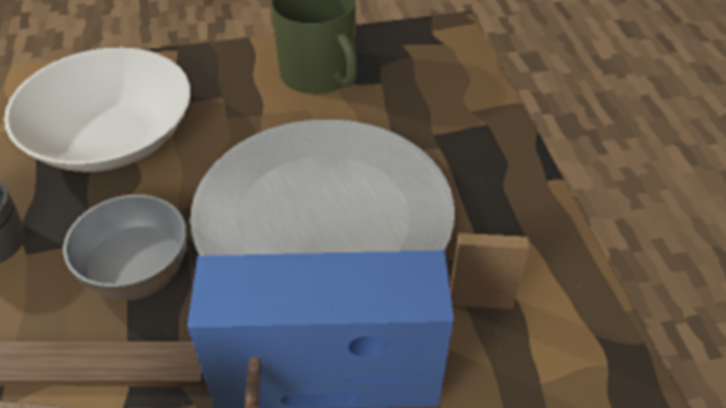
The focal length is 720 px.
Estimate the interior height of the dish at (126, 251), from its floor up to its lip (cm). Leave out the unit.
2.9
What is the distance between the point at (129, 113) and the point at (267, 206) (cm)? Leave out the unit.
19.9
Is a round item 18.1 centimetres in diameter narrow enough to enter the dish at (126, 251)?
No.
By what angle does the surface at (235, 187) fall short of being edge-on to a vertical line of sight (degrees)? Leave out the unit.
71
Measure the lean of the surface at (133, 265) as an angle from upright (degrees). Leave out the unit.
90
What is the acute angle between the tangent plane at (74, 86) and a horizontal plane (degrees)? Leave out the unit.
48
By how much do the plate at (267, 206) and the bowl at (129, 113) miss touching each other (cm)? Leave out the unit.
4.9
